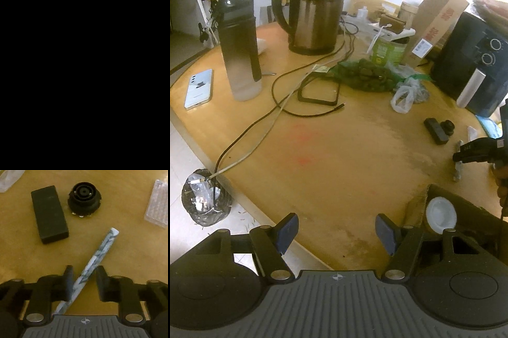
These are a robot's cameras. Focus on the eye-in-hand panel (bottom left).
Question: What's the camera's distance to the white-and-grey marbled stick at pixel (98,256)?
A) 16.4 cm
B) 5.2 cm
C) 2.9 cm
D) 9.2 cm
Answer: A)

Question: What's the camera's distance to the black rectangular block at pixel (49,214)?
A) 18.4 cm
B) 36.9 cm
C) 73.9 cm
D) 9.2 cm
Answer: A)

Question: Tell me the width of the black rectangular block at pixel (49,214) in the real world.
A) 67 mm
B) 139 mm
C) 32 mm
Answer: C)

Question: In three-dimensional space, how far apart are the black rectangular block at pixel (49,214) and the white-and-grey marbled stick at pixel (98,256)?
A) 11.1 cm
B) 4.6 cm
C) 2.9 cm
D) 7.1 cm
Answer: D)

